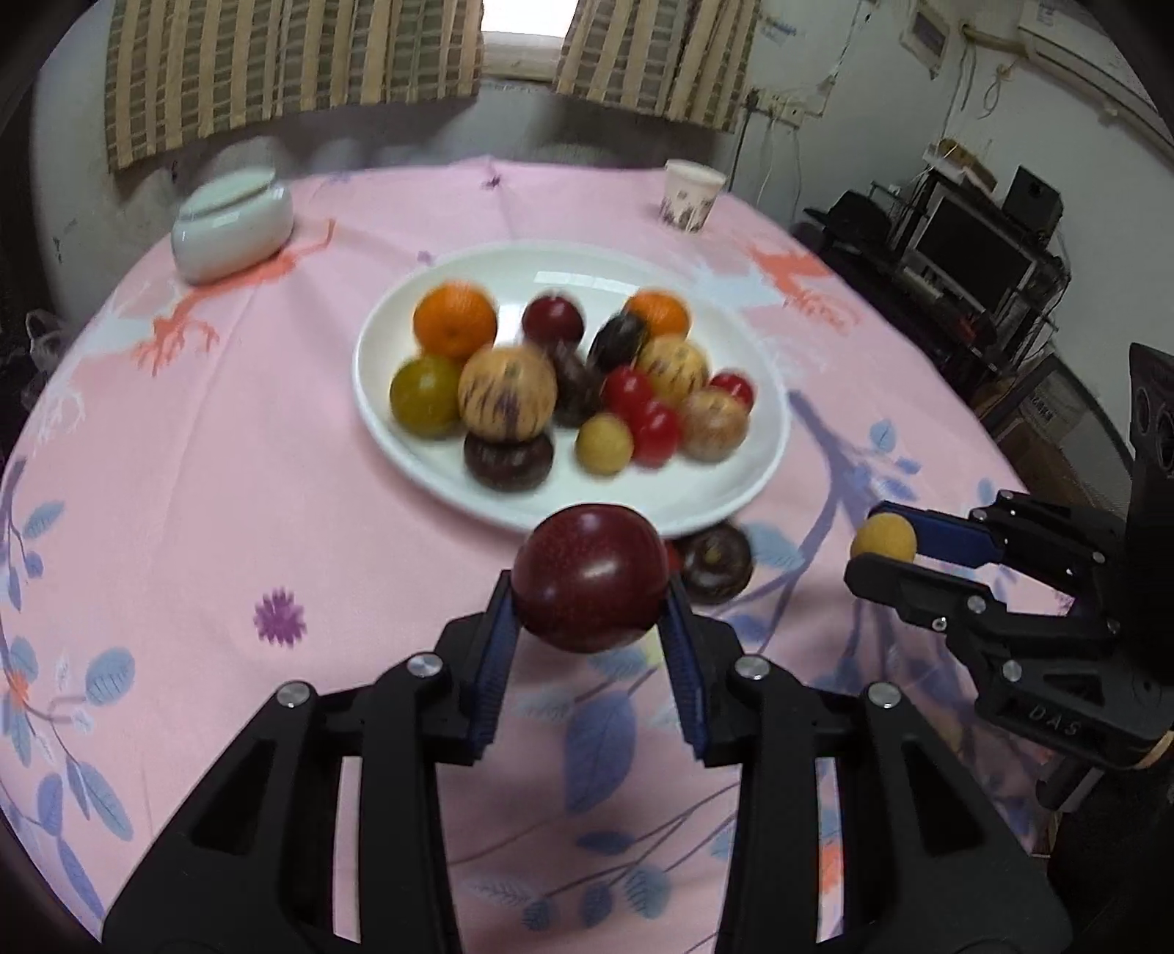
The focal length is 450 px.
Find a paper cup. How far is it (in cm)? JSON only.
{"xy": [689, 195], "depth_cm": 43.5}
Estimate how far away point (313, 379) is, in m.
0.237
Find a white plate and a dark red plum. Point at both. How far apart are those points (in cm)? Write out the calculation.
White plate: at (763, 469), depth ≈ 21.8 cm
Dark red plum: at (591, 575), depth ≈ 9.8 cm
Offset in the image plane ≈ 9.2 cm
Depth offset = 21.8 - 9.8 = 12.0 cm
Straight-line distance = √(offset in the image plane² + depth offset²) = √(9.2² + 12.0²) = 15.1 cm
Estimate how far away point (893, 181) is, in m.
1.087
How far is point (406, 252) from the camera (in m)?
0.345
